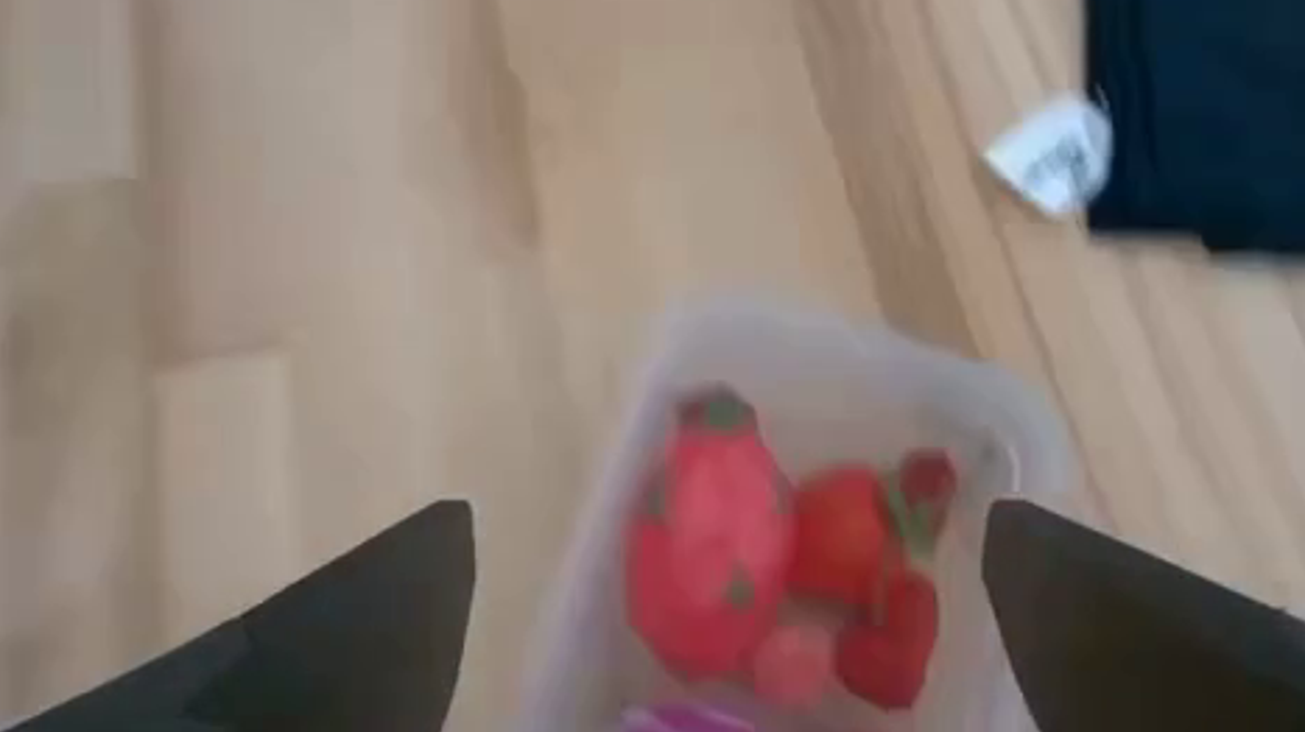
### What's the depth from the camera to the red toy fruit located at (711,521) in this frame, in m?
0.239 metres

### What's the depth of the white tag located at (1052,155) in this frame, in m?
0.329 metres

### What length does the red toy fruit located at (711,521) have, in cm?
8.0 centimetres

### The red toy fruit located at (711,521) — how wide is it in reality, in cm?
4.2 centimetres

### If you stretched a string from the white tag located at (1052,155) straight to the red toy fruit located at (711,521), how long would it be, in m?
0.198 metres

